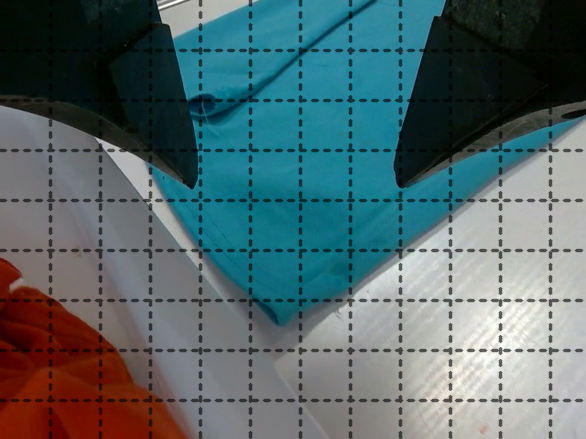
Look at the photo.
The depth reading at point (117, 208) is 22cm.
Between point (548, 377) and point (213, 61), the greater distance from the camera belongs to point (213, 61).
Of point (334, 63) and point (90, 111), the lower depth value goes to point (90, 111).
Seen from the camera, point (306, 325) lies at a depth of 16cm.
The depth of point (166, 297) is 18cm.
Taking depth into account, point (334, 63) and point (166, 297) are 24cm apart.
